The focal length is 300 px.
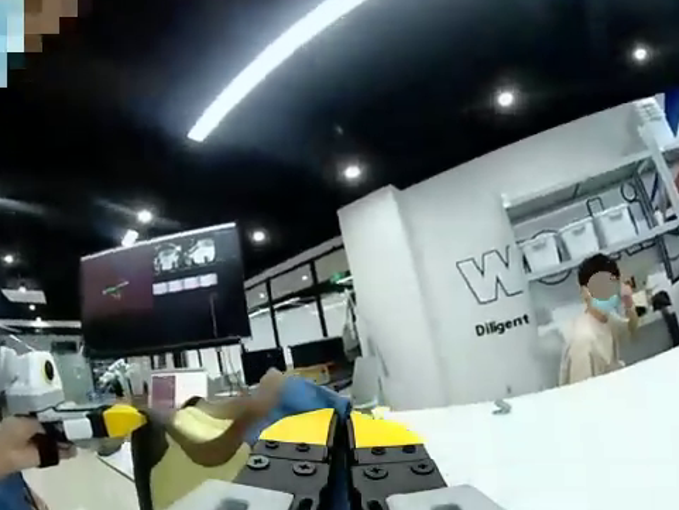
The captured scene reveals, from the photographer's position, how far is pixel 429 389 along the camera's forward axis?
2471 mm

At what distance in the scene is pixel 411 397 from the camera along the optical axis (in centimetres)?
254.2

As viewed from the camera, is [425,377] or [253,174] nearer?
[425,377]

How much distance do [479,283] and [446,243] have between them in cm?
52.0

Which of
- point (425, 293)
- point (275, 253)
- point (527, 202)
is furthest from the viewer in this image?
point (275, 253)

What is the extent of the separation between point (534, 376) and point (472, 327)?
79.9 cm

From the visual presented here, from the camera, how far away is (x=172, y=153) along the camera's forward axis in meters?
2.31

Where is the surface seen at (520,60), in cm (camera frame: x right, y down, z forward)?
(156.6, -172.3, 182.6)

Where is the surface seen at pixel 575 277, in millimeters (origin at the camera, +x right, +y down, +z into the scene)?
(2064, 155, 2009)

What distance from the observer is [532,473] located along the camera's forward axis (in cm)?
38.9

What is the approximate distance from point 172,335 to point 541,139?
3.31 meters

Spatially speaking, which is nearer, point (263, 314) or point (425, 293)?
point (425, 293)

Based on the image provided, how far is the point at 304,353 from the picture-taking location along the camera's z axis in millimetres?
3839

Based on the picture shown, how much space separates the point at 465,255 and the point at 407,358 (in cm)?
114.4

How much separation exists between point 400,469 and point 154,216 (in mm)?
3820

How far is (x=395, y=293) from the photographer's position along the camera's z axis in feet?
9.30

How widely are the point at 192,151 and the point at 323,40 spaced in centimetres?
152.0

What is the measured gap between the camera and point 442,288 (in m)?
2.83

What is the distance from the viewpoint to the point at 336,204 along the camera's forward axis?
3.76m

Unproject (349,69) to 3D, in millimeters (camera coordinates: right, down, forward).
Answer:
(83, -1411, 1959)

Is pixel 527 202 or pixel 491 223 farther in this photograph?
pixel 491 223

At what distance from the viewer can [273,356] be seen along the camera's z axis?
3.17 metres

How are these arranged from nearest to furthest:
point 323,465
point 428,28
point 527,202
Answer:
point 323,465
point 428,28
point 527,202
